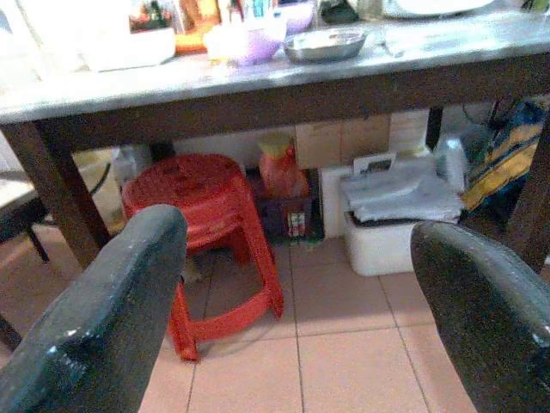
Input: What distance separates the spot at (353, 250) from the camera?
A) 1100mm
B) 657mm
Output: A)
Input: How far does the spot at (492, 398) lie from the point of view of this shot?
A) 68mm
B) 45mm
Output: A)
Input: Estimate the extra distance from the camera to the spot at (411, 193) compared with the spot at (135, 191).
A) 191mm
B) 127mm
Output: A)
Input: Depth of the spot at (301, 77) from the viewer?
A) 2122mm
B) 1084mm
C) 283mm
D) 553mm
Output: D)
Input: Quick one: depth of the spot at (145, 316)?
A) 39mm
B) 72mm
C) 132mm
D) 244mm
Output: B)
